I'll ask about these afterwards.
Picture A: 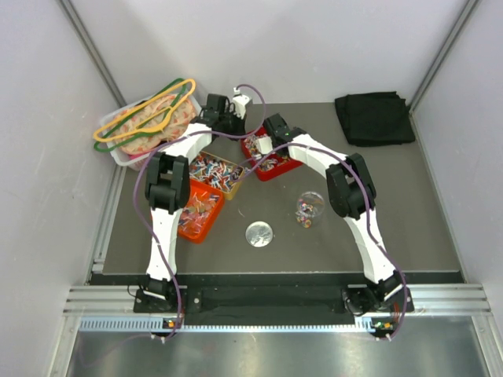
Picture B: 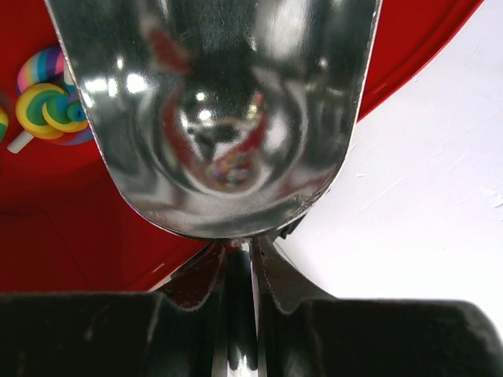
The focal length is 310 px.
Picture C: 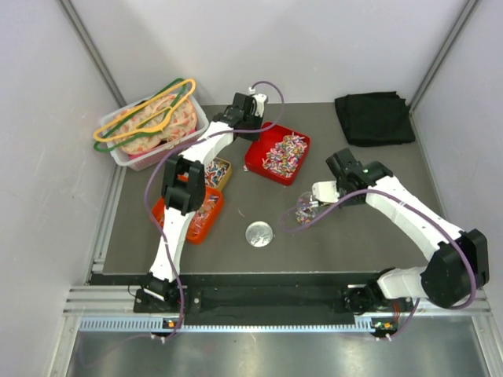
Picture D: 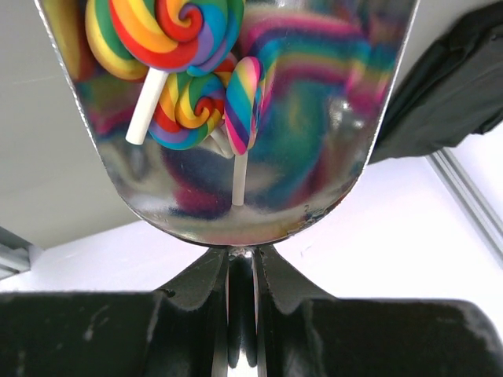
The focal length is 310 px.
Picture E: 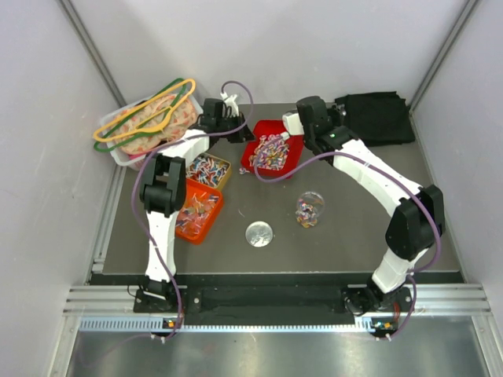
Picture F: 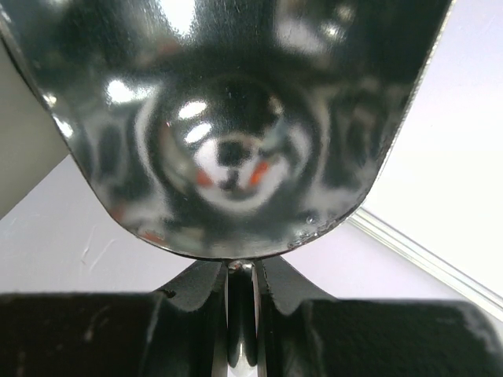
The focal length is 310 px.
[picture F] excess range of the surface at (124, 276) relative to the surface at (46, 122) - 3.3 inches
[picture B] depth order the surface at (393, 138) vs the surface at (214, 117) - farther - The surface at (393, 138)
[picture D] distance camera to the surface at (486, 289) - 19.8 inches
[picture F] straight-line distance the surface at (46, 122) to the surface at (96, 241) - 7.7 inches
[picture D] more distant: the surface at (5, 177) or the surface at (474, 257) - The surface at (474, 257)
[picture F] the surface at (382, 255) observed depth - 25.0 inches
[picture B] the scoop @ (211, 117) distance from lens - 3.2 inches
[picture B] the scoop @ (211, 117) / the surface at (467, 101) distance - 10.6 inches
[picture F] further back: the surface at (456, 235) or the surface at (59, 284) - The surface at (456, 235)
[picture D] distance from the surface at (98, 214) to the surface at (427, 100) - 16.4 inches
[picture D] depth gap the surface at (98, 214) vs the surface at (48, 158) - 4.9 inches
